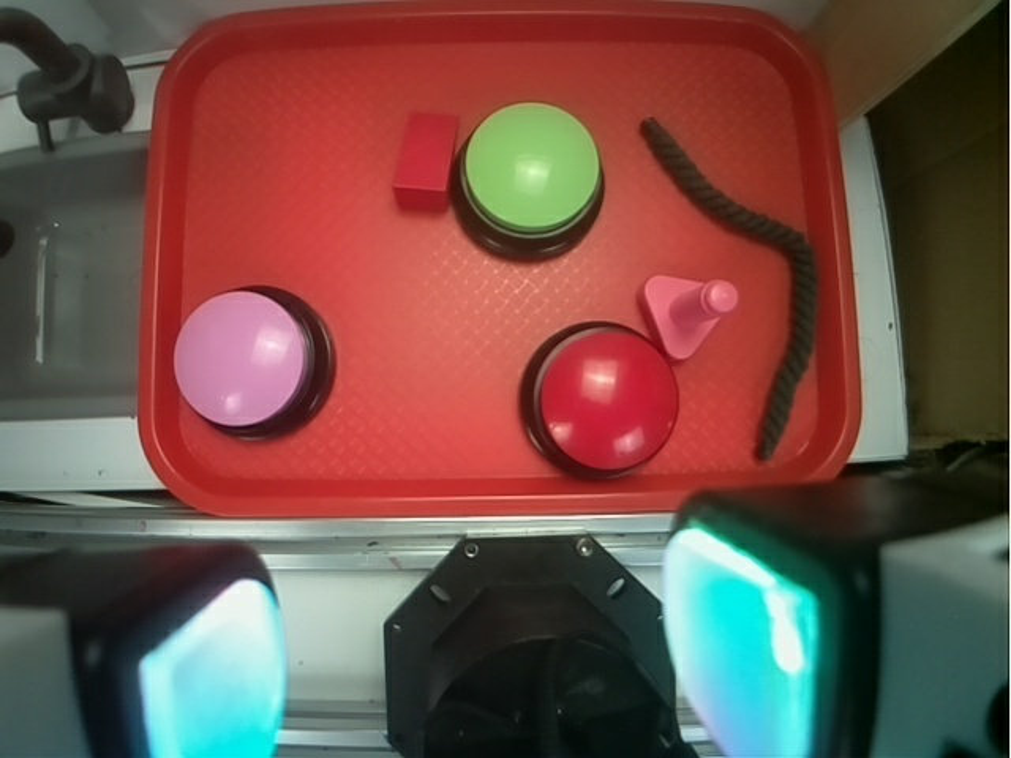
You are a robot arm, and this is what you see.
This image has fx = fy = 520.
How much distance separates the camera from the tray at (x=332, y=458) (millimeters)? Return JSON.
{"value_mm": 290}
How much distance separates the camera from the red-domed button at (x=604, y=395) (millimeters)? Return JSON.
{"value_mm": 263}
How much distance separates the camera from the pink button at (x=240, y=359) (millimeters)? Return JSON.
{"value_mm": 266}
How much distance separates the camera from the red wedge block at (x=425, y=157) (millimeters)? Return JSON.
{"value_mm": 291}
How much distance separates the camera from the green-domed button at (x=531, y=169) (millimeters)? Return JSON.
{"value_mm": 275}
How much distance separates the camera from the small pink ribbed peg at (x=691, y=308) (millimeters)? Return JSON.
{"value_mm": 273}
